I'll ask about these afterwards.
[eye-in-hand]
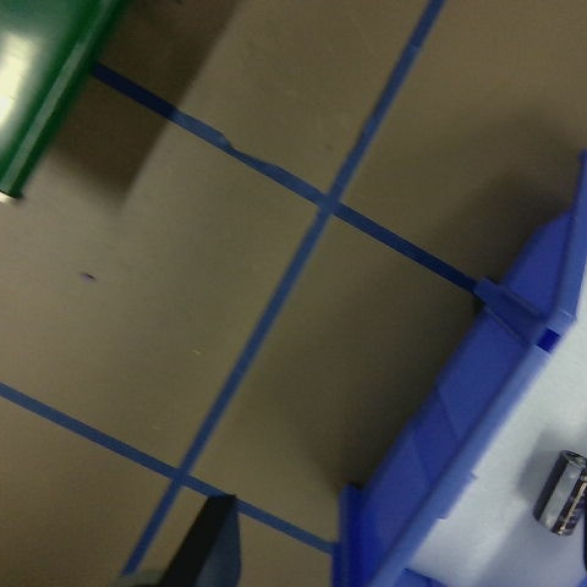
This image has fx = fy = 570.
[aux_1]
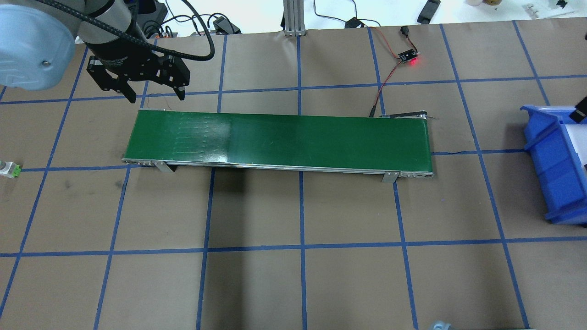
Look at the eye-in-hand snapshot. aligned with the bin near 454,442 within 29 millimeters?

Nope.

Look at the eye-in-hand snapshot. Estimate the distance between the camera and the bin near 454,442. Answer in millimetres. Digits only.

310

